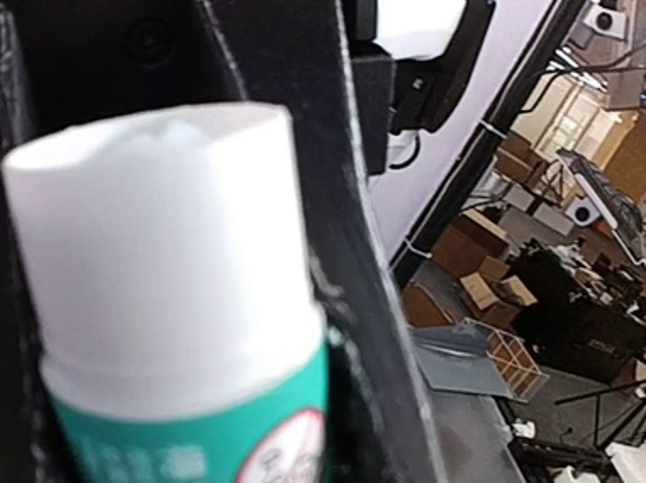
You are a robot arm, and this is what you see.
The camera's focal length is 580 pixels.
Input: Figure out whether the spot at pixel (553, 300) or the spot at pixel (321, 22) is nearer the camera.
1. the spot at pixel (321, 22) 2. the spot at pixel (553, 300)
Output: 1. the spot at pixel (321, 22)
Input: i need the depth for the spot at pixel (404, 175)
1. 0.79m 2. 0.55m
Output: 1. 0.79m
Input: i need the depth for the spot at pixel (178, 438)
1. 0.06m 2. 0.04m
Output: 2. 0.04m
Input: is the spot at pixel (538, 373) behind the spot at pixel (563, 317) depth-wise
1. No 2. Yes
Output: 1. No
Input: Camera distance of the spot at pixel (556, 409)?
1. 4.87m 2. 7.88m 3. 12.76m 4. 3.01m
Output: 4. 3.01m
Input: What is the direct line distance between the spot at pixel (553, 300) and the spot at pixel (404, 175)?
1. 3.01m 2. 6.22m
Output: 1. 3.01m
